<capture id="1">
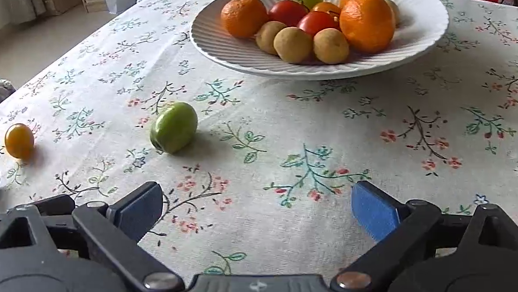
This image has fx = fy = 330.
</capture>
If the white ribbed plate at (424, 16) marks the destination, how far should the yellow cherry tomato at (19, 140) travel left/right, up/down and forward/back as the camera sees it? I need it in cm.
Right: 32.5 cm, up: 9.9 cm, forward: 1.4 cm.
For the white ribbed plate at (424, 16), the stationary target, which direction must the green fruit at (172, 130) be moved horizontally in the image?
Right.
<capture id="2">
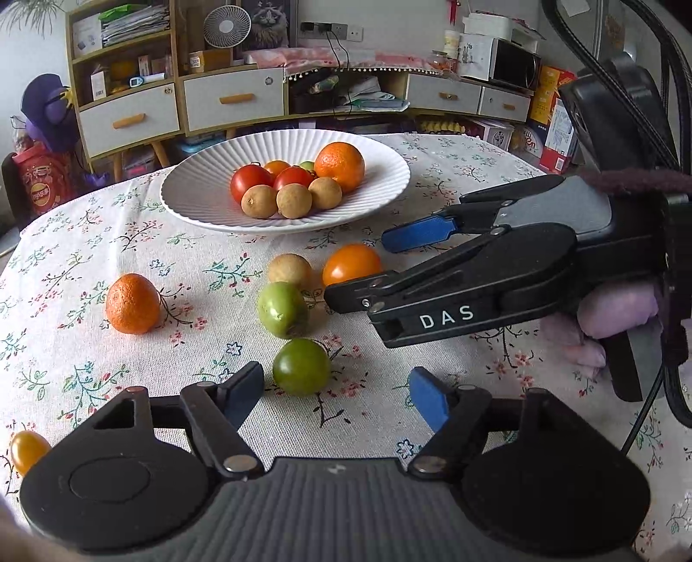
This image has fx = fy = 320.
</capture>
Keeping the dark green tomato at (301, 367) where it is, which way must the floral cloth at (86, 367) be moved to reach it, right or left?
Right.
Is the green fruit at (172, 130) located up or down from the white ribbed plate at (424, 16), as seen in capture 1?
Down.
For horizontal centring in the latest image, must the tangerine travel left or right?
Right.
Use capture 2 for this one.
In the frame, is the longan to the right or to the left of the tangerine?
Right.
